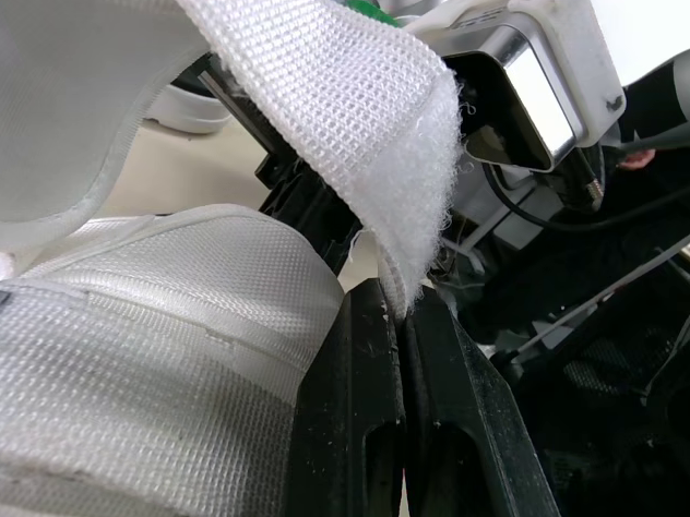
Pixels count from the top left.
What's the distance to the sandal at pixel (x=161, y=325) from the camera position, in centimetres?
7.5 centimetres
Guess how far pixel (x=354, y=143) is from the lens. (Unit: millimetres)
64 millimetres
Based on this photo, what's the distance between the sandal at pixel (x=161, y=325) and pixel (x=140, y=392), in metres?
0.013 metres
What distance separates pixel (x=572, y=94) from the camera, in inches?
4.1 inches
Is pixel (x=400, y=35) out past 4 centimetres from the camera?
yes
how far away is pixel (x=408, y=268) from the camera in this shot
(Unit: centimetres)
7.7 centimetres
